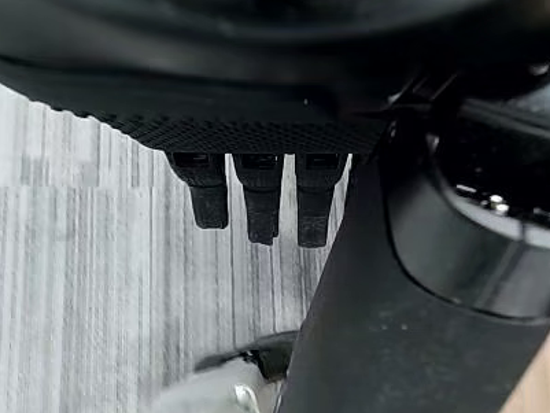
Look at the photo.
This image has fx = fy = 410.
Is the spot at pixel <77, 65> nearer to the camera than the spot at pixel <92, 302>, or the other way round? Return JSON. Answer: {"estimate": "spot at pixel <77, 65>"}
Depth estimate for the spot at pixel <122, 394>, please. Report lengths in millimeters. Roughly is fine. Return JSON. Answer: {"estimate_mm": 563}
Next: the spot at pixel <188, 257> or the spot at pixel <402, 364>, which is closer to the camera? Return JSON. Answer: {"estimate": "spot at pixel <402, 364>"}
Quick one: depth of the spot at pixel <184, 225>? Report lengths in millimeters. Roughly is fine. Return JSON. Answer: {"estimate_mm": 628}
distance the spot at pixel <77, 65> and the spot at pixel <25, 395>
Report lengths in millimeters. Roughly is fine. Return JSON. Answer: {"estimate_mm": 631}
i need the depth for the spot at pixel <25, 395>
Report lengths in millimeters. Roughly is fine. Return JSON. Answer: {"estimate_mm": 550}
